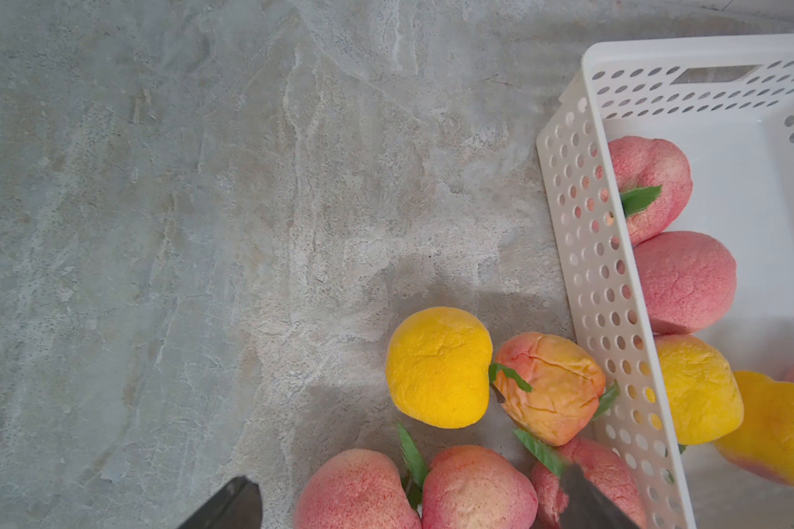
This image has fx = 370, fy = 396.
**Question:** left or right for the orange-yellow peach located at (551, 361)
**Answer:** right

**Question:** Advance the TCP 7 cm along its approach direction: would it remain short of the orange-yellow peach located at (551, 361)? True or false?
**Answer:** True

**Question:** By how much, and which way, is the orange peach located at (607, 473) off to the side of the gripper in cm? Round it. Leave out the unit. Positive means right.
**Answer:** 12

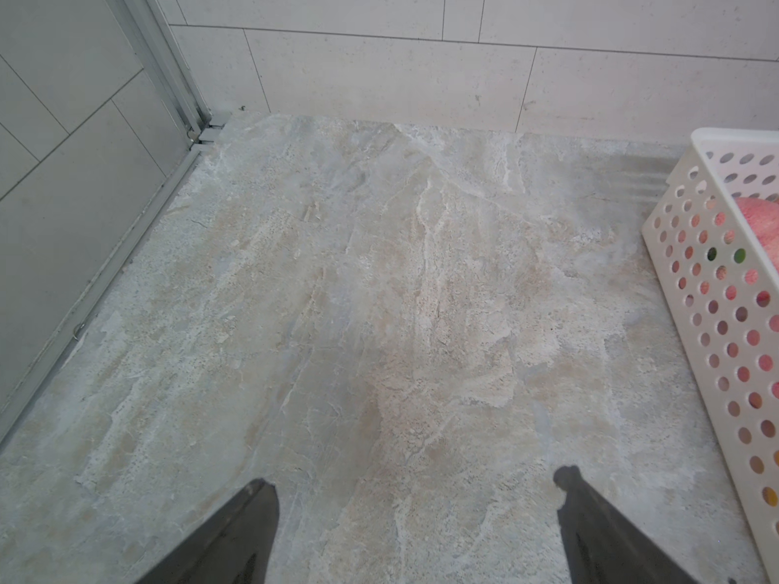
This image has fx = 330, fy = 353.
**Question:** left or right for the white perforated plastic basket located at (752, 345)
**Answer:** right

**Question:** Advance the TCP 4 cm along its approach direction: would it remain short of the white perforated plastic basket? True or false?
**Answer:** True

